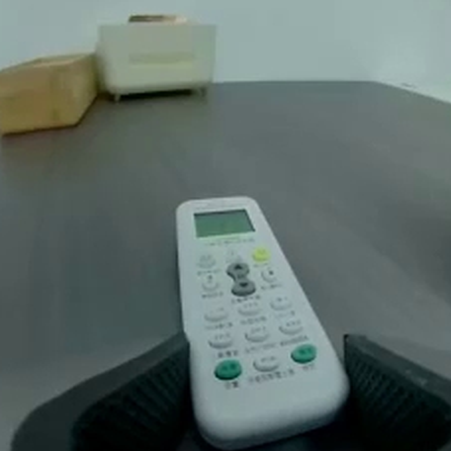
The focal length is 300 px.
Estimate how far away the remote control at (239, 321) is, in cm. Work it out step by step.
Physical size ≈ 4.6 cm
Endpoints: (182, 329), (314, 312)
Apparent size = √((314 - 182)² + (329 - 312)²) = 133 px
Depth = focal length × physical size / apparent size = 300 × 4.6 / 133 = 10.4 cm
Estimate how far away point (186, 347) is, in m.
0.087
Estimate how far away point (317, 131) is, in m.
0.383
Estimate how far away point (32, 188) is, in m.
0.213
